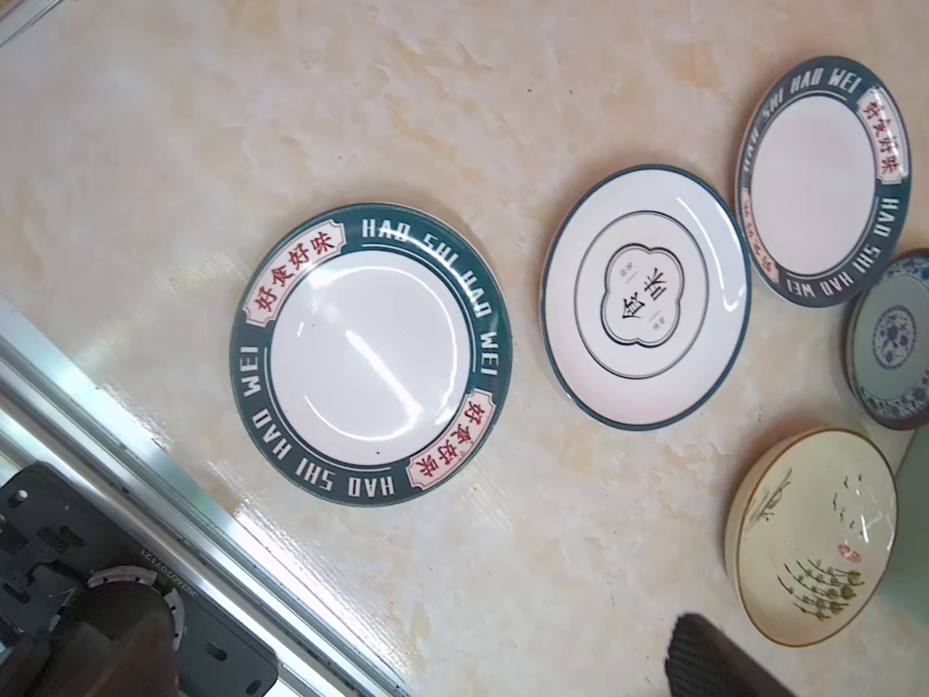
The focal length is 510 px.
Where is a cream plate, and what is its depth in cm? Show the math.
Pixel: (812, 510)
Opposite edges: (810, 432), (810, 644)
Size in pixels = 644 - 432 = 212 px
True size ≈ 17.3 cm
Depth = focal length × true size / size in pixels = 510 × 17.3 / 212 = 41.6 cm
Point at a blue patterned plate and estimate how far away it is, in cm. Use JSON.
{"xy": [909, 335], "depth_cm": 46.9}
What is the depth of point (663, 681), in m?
0.438
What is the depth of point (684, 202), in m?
0.380
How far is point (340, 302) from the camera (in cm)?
33.0
